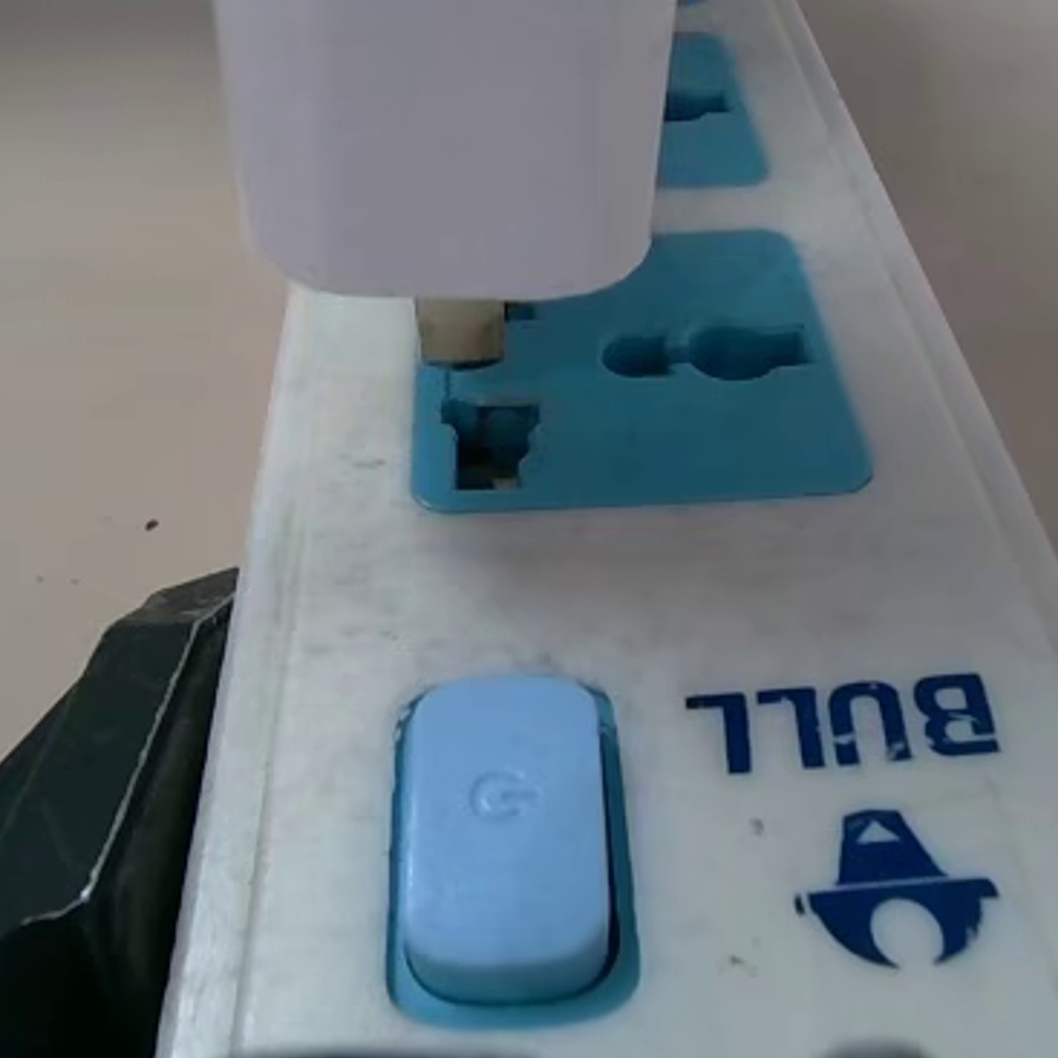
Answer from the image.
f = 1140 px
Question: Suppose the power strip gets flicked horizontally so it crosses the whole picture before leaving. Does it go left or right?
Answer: left

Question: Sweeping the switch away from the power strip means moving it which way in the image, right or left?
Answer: left

